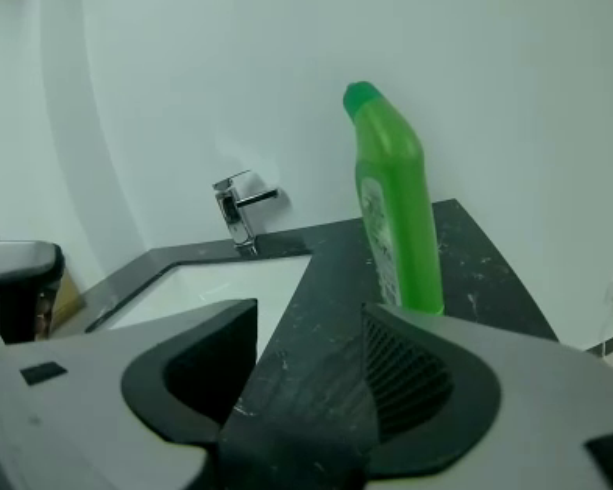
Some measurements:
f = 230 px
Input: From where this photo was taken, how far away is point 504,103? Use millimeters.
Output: About 313 millimeters.
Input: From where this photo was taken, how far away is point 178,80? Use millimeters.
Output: About 472 millimeters.
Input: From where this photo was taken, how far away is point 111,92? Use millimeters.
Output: About 542 millimeters.
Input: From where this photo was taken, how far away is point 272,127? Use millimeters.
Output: About 474 millimeters.
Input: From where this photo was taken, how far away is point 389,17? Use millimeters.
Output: About 296 millimeters.
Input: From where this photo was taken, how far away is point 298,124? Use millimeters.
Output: About 455 millimeters.
